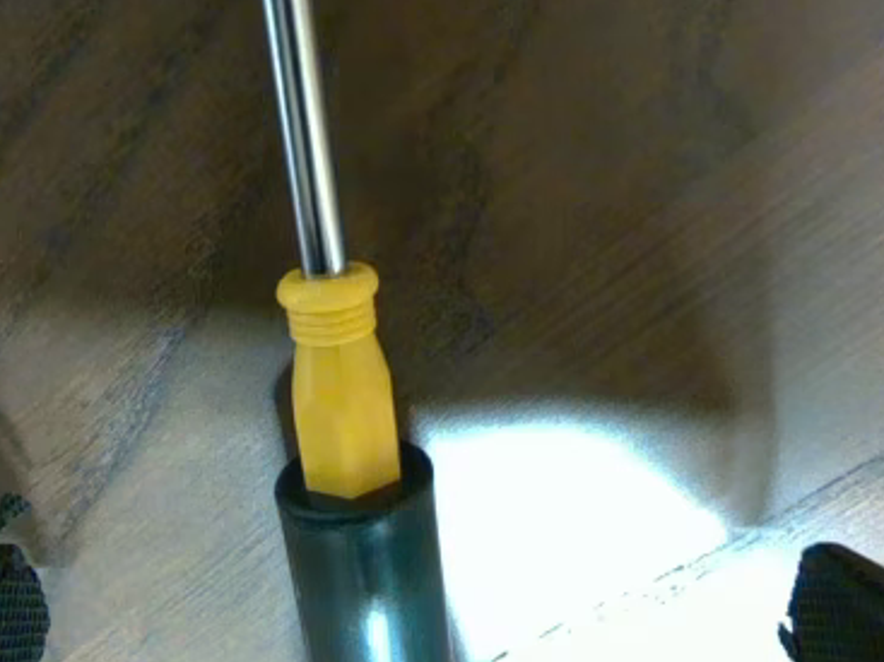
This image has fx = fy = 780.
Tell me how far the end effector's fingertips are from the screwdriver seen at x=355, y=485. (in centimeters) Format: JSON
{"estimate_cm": 2.2}
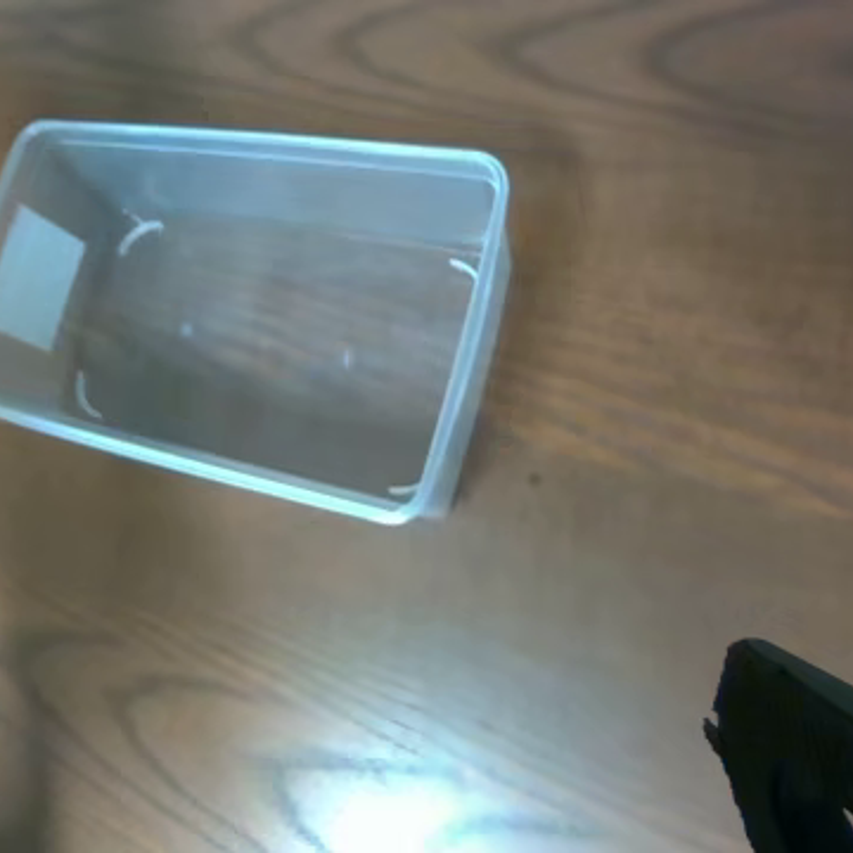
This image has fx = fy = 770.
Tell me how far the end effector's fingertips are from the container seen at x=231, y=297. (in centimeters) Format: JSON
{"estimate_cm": 44.4}
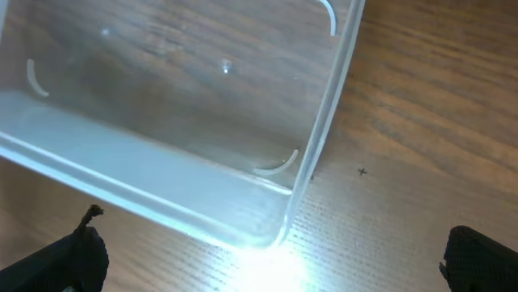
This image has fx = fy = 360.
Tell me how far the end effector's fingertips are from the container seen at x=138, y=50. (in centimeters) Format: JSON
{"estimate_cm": 26.3}
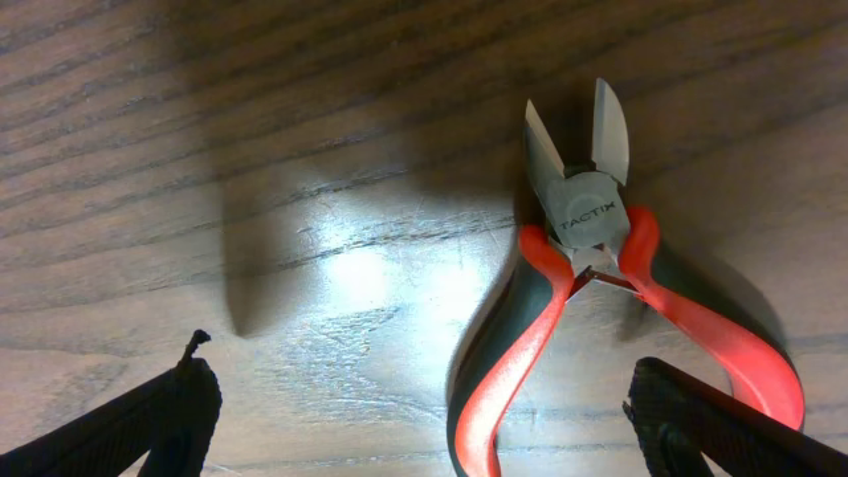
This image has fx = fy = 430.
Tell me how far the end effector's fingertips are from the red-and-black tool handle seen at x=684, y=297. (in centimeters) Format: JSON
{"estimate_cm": 5.8}
